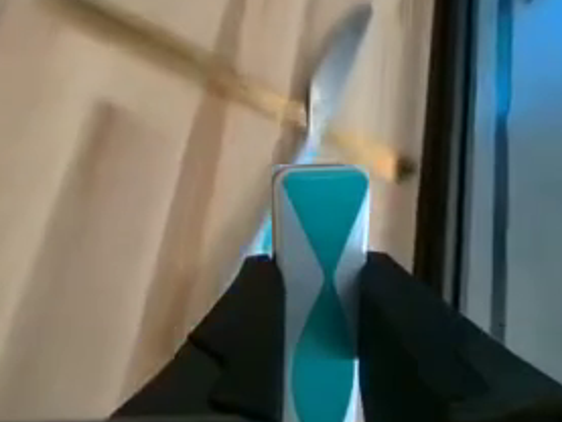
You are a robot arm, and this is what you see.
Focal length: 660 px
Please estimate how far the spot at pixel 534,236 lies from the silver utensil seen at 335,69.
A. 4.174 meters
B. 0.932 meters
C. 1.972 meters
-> C
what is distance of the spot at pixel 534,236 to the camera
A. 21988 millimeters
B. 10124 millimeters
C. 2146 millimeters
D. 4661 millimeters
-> C
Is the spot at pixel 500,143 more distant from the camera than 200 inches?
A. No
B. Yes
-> A
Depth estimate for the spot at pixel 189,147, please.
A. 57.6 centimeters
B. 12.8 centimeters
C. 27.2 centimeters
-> C
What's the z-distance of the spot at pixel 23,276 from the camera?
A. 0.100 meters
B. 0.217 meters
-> B
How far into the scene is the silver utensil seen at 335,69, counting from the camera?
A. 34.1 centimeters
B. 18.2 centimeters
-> A
